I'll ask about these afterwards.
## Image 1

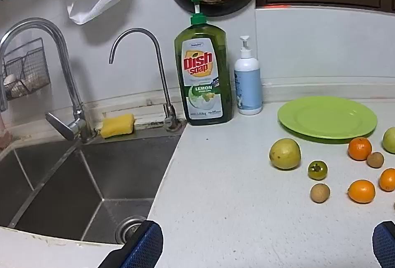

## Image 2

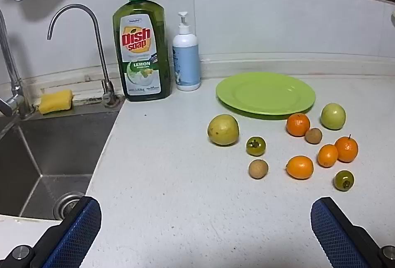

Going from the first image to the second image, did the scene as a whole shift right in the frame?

no

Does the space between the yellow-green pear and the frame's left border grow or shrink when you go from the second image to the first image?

grow

